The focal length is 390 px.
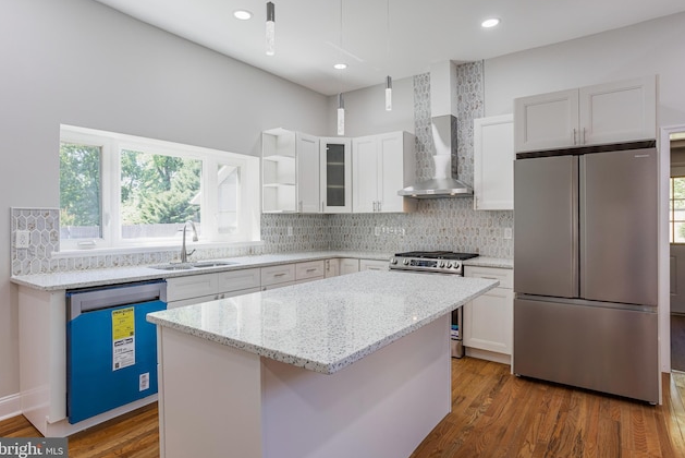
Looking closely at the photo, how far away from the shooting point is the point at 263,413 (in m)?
1.19

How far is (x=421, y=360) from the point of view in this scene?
2142mm

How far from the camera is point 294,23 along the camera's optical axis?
3192 millimetres

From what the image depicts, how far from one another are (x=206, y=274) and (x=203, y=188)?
1.23 metres

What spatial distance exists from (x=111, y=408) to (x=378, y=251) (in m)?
3.11

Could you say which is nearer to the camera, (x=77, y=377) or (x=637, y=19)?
(x=77, y=377)

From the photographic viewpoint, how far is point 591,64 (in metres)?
3.47

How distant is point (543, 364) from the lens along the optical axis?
3007 mm

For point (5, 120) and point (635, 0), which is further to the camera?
point (635, 0)

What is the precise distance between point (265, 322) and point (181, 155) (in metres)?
2.75

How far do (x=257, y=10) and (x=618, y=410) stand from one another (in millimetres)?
3796

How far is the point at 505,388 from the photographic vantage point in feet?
9.70

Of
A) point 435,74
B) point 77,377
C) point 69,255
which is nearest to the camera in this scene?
point 77,377

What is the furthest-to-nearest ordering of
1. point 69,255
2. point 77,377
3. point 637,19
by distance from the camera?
1. point 637,19
2. point 69,255
3. point 77,377

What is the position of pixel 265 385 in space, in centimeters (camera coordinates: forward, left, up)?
(120, 24, -48)

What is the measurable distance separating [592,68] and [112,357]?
4373mm

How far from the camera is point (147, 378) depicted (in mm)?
2575

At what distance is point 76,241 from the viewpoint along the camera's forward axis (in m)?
2.92

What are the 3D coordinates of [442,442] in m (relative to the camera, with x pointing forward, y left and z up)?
(2.25, -0.58, -1.23)

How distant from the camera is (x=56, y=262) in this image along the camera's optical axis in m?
2.65

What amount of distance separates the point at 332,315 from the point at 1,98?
8.28ft

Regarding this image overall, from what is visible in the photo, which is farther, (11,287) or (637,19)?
(637,19)

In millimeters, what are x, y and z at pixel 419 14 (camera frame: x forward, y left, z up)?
(3085, -610, 1690)
